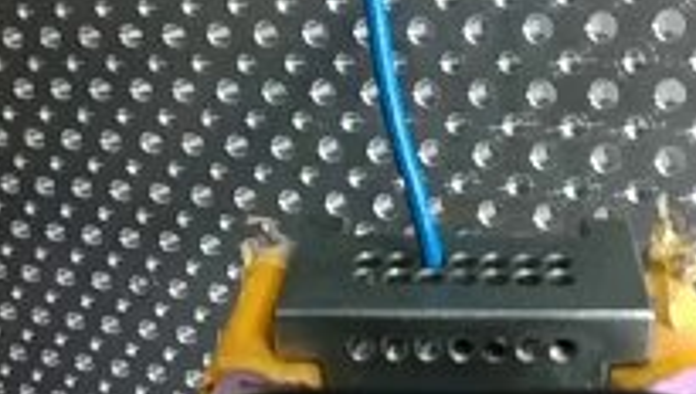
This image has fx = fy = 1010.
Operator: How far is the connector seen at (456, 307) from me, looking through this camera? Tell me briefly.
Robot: The range from the camera to the connector seen at (456, 307) is 4.5 inches.
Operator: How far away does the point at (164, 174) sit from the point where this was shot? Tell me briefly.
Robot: The point at (164, 174) appears at a camera distance of 15.9 inches.
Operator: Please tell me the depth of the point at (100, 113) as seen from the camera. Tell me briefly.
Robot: Looking through the camera, the point at (100, 113) is about 16.1 inches away.
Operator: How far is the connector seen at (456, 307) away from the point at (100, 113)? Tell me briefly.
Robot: Going straight from the connector seen at (456, 307) to the point at (100, 113) covers 12.5 inches.
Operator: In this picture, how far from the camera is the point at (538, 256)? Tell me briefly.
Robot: The point at (538, 256) sits 4.9 inches from the camera.
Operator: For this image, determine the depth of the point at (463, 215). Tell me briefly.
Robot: The range from the camera to the point at (463, 215) is 13.4 inches.
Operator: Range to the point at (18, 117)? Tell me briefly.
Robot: Relative to the camera, the point at (18, 117) sits at a depth of 17.1 inches.
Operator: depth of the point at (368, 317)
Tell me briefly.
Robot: In camera coordinates, the point at (368, 317) has a depth of 4.6 inches.
